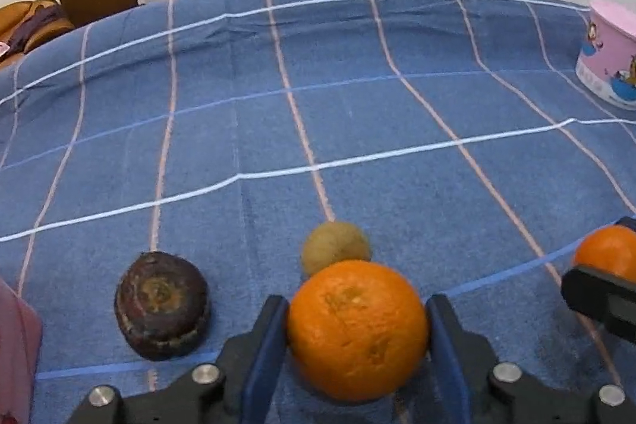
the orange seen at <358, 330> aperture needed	4.2 cm
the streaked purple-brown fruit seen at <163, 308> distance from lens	11.3 cm
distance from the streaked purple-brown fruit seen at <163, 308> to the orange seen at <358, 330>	7.1 cm
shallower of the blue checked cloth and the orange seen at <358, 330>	the orange
